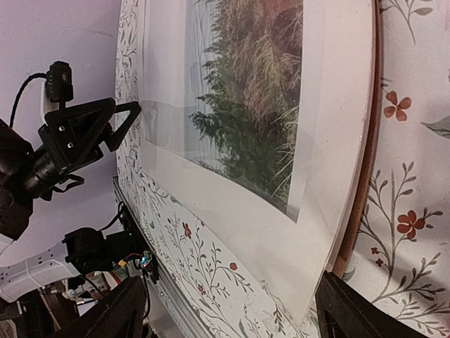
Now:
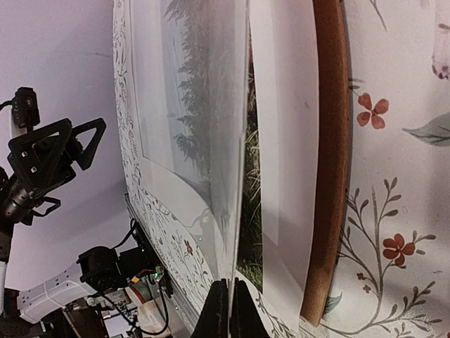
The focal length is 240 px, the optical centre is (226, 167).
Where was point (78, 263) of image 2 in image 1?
[64, 242]
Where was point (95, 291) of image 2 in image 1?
[79, 273]
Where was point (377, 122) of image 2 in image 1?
[400, 115]
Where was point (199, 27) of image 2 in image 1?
[233, 14]
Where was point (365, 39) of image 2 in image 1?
[397, 48]
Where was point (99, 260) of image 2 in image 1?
[87, 241]
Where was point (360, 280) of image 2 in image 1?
[374, 254]
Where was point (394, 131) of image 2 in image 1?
[414, 124]
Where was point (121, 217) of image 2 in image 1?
[108, 201]
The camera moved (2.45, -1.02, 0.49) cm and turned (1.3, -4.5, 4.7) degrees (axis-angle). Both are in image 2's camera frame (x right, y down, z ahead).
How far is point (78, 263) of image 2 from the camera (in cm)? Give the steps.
Match in image 1: (64, 242)
Lens distortion: too large to triangulate
Depth by eye ~ 39.7 cm
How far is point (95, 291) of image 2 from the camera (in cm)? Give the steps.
Match in image 1: (79, 273)
Lens distortion: too large to triangulate
Depth by eye ~ 38.5 cm
